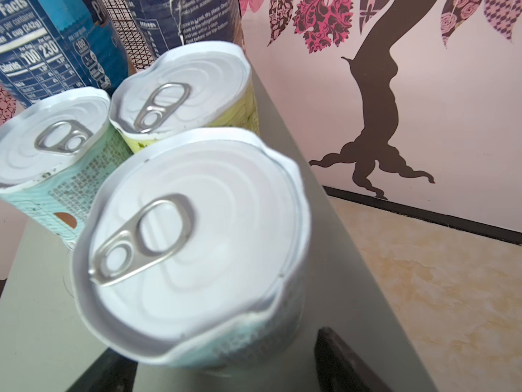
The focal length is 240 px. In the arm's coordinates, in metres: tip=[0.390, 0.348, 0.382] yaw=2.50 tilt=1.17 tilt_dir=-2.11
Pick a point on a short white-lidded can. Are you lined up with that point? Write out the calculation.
Short white-lidded can: pixel (190, 251)
Where the gripper would land if lowered vertically: (222, 342)
Error right in the picture ~ 0.001 m
Error up in the picture ~ 0.012 m
Picture right, in the arm's axes = (cos(yaw), sin(yaw)) = (cos(2.50), sin(2.50)) = (-0.801, 0.598)
Picture up, in the arm's axes = (-sin(yaw), cos(yaw)) = (-0.598, -0.801)
Move = error right * picture right + error up * picture up = 0.001 * (-0.801, 0.598) + 0.012 * (-0.598, -0.801) = (-0.008, -0.009) m
Target = tip + move = (0.390, 0.348) + (-0.008, -0.009) = (0.382, 0.339) m
Distance to move = sqrt((-0.008)**2 + (-0.009)**2) = 0.012 m
Lined up (within 0.02 m)? 0.012 < 0.02, so yes
